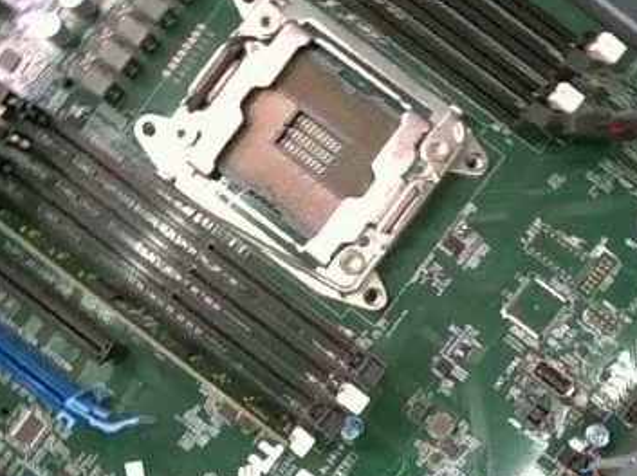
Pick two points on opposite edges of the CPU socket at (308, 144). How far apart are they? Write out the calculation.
Actual size ≈ 8.4 cm
Edges: (205, 69), (410, 219)
Size in pixels = √((410 − 205)² + (219 − 69)²) = 254 px
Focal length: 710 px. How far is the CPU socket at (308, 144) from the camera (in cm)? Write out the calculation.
Distance = focal length × actual size / size in pixels = 710 × 8.4 / 254 = 23.5 cm
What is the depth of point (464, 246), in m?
0.238
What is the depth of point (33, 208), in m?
0.241
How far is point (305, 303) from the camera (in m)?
0.239
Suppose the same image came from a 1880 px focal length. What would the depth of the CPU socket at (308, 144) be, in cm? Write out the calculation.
Distance = focal length × actual size / size in pixels = 1880 × 8.4 / 254 = 62.2 cm
